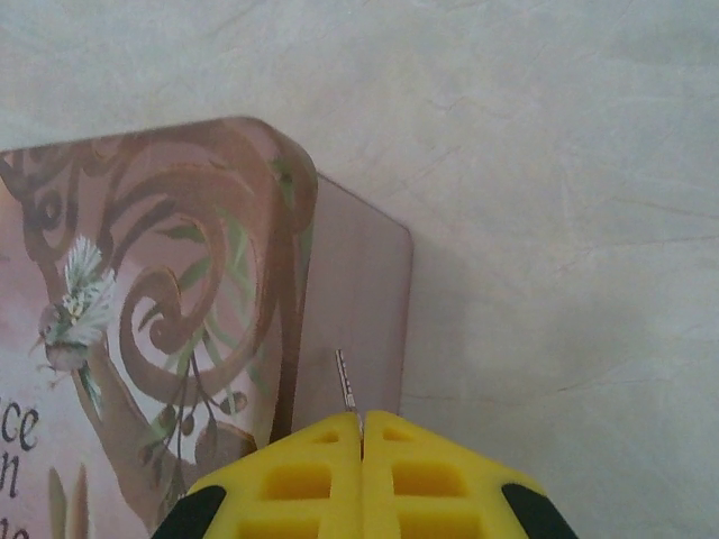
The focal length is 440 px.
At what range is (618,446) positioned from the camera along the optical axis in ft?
0.412

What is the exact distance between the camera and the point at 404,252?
15.2 cm

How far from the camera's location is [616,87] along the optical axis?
0.454ft

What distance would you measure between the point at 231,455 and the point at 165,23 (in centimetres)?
25.5

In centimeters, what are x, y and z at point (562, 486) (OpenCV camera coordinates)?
(6.2, 6.4, 13.1)

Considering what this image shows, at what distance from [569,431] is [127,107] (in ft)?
0.886

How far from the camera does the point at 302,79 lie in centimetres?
19.6

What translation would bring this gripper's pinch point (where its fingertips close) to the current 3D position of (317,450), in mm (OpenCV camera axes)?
(-8, -5, -18)

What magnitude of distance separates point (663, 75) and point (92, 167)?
6.45 inches

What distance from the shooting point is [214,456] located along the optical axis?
7.9 cm

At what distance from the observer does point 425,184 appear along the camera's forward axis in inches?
6.43

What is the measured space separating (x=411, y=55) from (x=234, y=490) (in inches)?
6.49

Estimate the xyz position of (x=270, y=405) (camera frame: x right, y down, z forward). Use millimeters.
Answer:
(-15, 25, 81)

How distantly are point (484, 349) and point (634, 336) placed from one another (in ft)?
0.141

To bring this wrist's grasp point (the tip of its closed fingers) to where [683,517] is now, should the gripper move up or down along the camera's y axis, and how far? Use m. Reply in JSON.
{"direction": "down", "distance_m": 0.031}

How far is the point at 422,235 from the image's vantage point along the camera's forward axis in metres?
0.161

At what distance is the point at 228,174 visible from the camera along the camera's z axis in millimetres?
86

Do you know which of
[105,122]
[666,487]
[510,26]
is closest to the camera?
[666,487]

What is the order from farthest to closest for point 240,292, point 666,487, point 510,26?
point 510,26
point 666,487
point 240,292

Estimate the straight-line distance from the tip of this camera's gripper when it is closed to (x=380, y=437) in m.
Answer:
0.014

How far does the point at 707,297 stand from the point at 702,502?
5.5 centimetres

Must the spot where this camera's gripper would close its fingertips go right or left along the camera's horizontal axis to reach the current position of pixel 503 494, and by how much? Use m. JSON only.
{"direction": "right", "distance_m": 0.019}

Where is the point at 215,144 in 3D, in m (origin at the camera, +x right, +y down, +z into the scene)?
(-0.028, -0.026, 0.089)

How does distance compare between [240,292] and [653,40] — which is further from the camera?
[653,40]

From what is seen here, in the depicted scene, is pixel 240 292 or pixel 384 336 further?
pixel 384 336

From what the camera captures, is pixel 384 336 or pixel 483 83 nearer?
pixel 384 336

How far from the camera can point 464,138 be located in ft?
0.520
